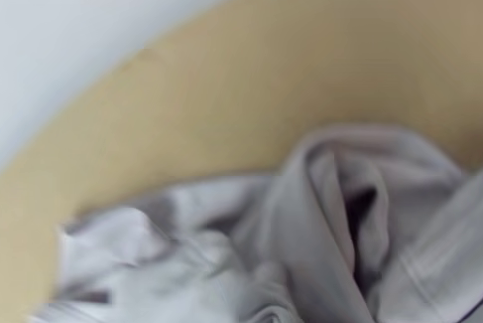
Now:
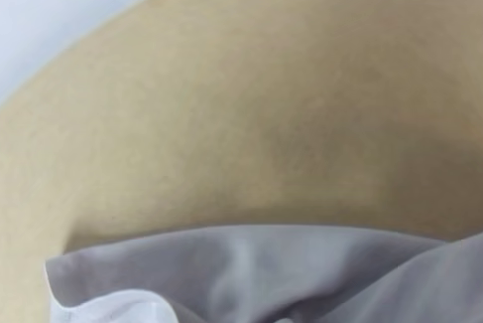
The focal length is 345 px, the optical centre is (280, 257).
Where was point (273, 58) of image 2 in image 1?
[201, 92]
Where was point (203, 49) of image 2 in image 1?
[156, 94]
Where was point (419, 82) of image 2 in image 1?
[298, 86]
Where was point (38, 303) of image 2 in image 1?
[52, 275]
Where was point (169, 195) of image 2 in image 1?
[141, 184]
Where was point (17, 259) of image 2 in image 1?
[36, 250]
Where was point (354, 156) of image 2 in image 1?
[255, 139]
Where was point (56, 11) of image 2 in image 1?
[50, 79]
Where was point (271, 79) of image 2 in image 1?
[200, 105]
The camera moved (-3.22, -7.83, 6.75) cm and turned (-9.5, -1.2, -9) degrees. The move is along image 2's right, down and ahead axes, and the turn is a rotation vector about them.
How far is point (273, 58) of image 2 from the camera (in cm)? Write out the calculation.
In image 1: (201, 92)
Lens distortion: too large to triangulate
Depth ≈ 16.9 cm
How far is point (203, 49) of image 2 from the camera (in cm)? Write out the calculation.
In image 1: (156, 94)
Lens distortion: too large to triangulate
Depth ≈ 17.4 cm
